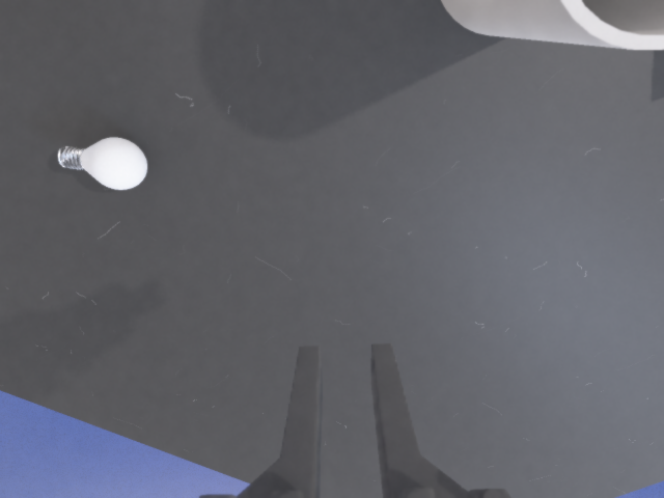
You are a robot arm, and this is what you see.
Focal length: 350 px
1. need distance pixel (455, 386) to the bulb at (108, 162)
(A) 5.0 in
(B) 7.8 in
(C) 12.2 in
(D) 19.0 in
C
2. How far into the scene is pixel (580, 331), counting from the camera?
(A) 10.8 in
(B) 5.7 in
A
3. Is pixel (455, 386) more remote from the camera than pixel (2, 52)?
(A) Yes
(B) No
A
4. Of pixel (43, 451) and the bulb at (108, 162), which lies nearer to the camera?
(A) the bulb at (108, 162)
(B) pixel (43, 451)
A
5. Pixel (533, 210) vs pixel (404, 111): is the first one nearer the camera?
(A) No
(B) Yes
A
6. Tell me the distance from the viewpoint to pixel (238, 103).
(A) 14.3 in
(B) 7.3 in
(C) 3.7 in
B
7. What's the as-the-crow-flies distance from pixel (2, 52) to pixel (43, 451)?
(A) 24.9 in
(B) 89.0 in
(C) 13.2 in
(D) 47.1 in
B
